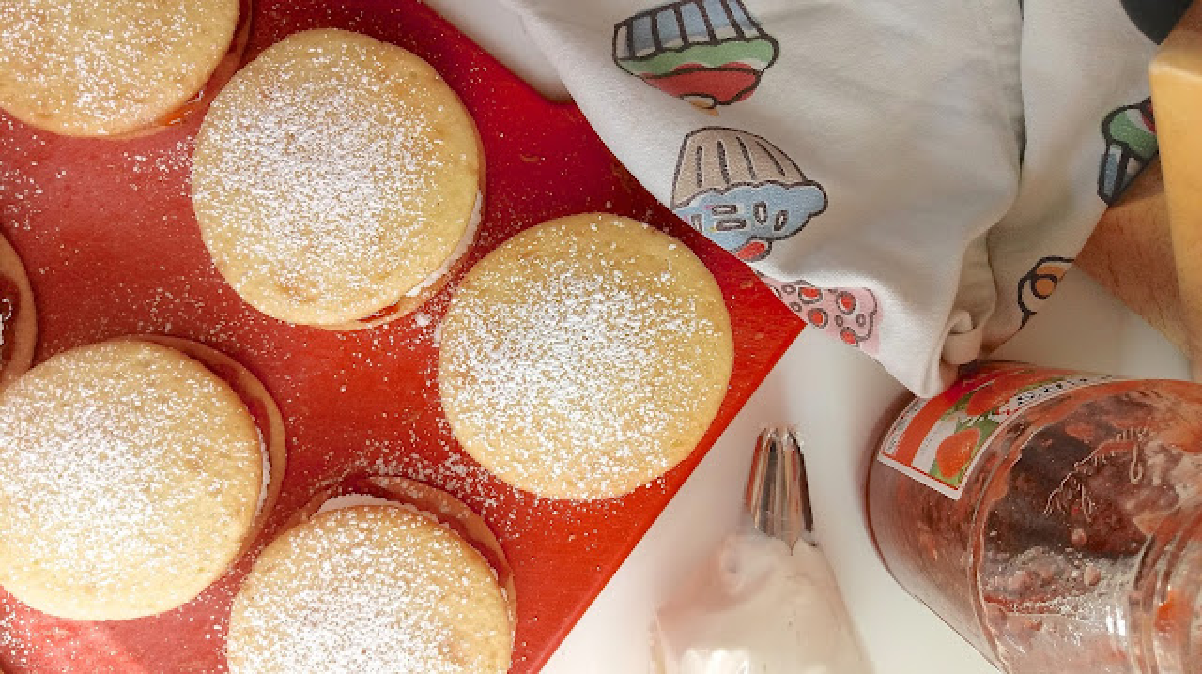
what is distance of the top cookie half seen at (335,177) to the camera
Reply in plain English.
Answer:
The depth at the top cookie half seen at (335,177) is 36.3 cm.
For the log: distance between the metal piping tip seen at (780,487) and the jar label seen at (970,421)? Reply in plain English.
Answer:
The Euclidean distance from the metal piping tip seen at (780,487) to the jar label seen at (970,421) measures 5.5 cm.
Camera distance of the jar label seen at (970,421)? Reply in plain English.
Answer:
The jar label seen at (970,421) appears at a camera distance of 33.8 cm.
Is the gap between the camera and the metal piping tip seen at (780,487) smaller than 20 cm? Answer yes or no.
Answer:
no
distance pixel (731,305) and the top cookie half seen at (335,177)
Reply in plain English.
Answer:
The distance separating pixel (731,305) and the top cookie half seen at (335,177) is roughly 9.7 cm.
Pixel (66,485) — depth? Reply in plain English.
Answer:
The range from the camera to pixel (66,485) is 36.3 cm.
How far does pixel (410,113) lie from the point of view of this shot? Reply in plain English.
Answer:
Looking through the camera, pixel (410,113) is about 36.4 cm away.
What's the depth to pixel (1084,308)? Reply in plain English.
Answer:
Pixel (1084,308) lies at roughly 38.4 cm from the camera.
